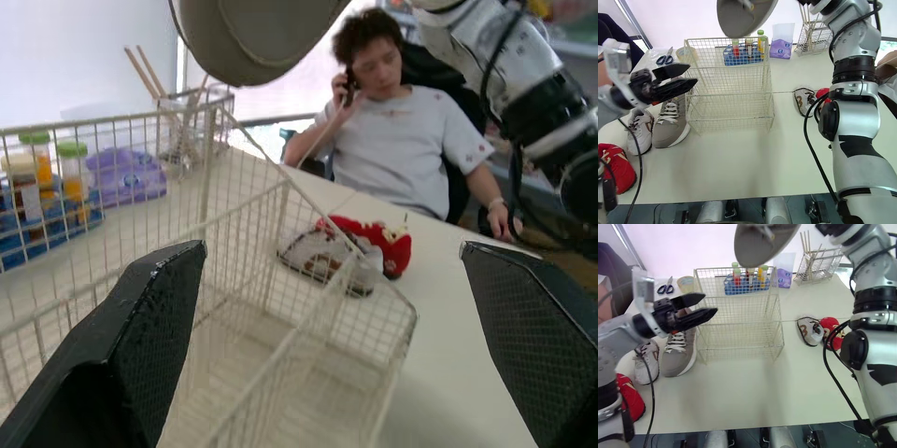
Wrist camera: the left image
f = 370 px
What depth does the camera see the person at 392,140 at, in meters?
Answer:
1.134 m
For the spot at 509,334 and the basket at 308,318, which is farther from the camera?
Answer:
The basket at 308,318
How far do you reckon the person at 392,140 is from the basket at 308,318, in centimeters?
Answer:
99.3 cm
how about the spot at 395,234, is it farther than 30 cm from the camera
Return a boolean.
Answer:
True
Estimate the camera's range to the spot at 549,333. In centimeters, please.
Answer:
6.6 cm
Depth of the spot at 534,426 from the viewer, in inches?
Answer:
2.7 in
